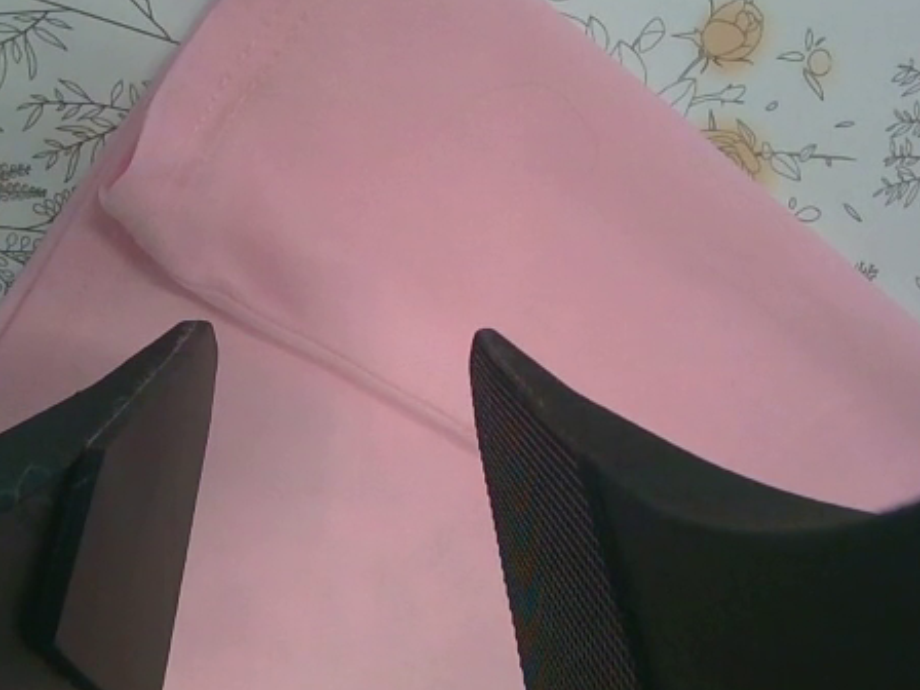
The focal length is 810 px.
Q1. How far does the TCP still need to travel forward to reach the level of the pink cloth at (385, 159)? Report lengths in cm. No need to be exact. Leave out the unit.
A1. 7

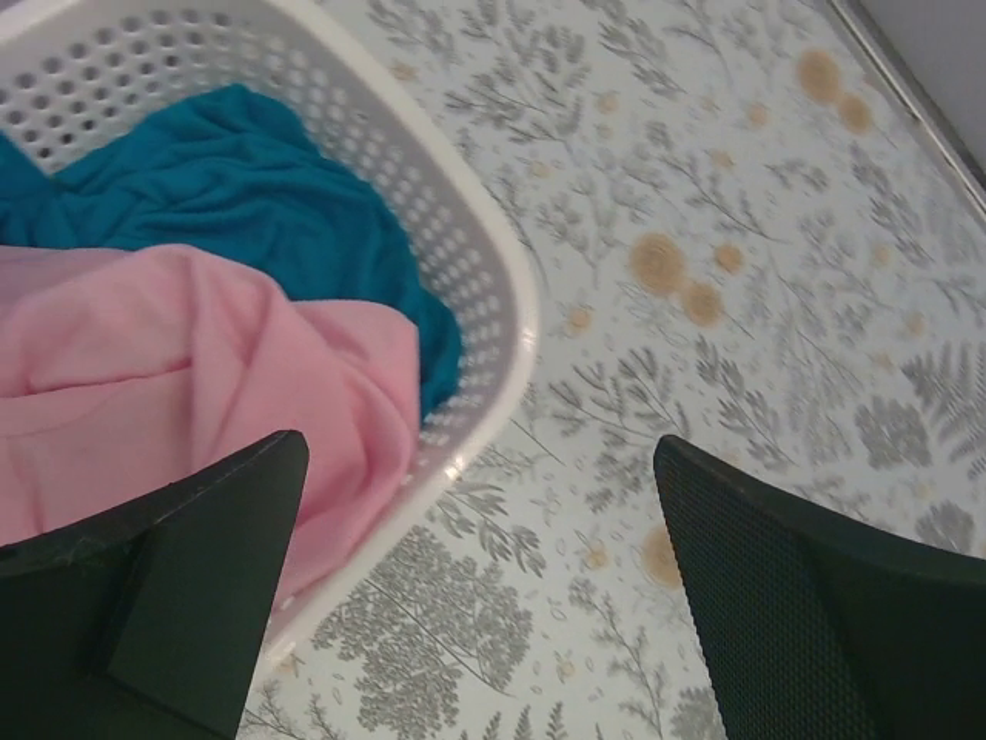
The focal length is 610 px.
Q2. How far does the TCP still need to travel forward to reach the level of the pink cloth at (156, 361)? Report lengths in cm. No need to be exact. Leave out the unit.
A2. 7

